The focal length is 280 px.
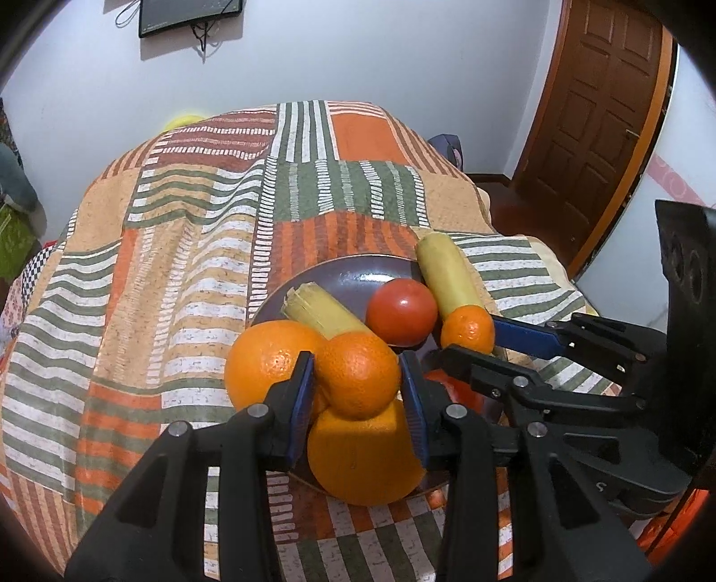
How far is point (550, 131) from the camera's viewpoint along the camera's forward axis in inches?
52.05

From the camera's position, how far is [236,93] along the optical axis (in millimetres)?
816

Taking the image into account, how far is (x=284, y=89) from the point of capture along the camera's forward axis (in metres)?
0.891

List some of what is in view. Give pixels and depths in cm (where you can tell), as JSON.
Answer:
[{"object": "wooden door", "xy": [595, 112]}, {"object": "dark plate", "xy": [376, 273], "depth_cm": 23.3}, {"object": "table", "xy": [178, 250], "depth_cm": 24.3}, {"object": "big orange", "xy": [362, 452], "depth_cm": 10.9}]

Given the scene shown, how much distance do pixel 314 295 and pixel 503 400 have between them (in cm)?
13.6

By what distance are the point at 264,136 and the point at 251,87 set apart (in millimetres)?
769

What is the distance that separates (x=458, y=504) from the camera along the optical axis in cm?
4.2

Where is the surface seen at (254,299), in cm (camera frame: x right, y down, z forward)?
(-8.8, 0.9, 22.2)

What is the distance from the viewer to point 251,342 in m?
0.131

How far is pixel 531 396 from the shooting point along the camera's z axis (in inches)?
3.38

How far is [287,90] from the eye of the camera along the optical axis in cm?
89.8

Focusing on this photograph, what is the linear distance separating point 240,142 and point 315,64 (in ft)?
2.808

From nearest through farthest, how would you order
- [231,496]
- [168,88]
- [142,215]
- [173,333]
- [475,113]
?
1. [231,496]
2. [173,333]
3. [142,215]
4. [168,88]
5. [475,113]

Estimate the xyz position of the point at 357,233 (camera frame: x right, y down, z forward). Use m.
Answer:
(-0.002, -0.059, 0.290)

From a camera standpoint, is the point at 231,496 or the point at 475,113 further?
the point at 475,113

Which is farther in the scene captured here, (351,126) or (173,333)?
(351,126)

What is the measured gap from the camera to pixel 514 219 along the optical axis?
1602mm
